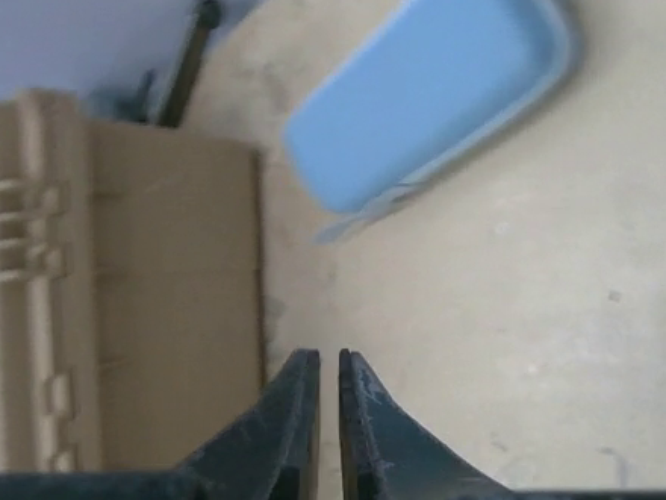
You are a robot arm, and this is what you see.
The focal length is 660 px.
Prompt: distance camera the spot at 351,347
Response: about 464 millimeters

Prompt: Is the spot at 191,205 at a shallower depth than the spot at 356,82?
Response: nope

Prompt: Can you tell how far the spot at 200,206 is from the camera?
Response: about 502 millimeters

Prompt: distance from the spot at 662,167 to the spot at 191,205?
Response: about 323 millimeters

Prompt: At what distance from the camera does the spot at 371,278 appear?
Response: about 446 millimeters

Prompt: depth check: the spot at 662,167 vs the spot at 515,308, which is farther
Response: the spot at 515,308

